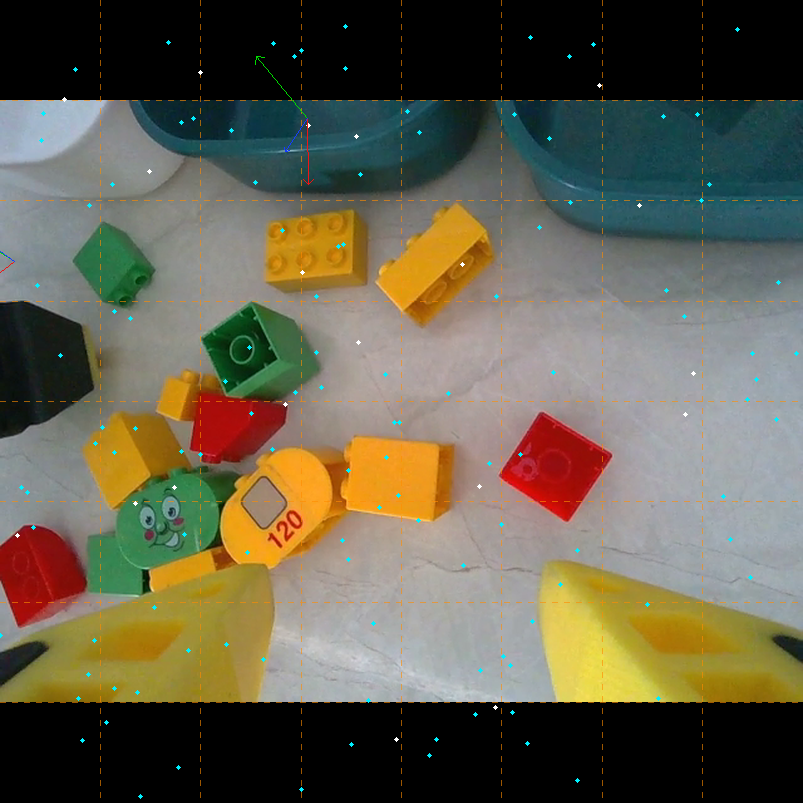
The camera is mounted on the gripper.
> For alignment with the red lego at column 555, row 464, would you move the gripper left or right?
right
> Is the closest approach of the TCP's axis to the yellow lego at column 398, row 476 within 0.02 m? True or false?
false
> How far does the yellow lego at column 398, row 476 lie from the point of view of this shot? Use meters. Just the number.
0.20
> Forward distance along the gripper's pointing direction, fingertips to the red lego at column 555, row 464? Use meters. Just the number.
0.09
